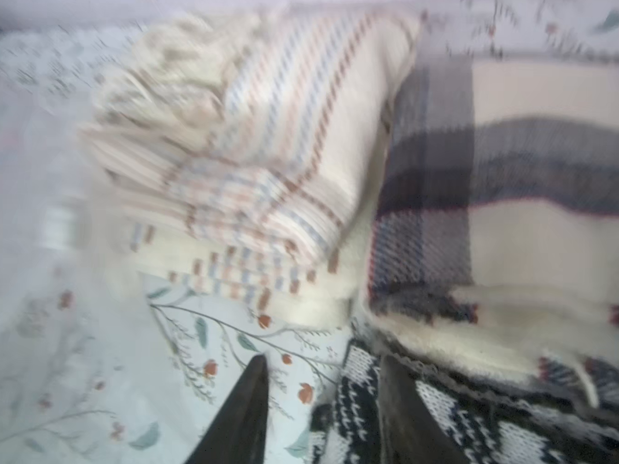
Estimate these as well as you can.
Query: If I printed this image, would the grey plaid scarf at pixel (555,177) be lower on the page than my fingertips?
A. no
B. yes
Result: A.
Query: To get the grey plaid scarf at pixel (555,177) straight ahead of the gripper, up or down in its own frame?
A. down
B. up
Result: B.
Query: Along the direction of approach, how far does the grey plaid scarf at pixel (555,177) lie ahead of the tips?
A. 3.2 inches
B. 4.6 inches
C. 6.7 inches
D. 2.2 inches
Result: A.
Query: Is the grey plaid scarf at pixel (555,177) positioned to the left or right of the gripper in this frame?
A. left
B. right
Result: B.
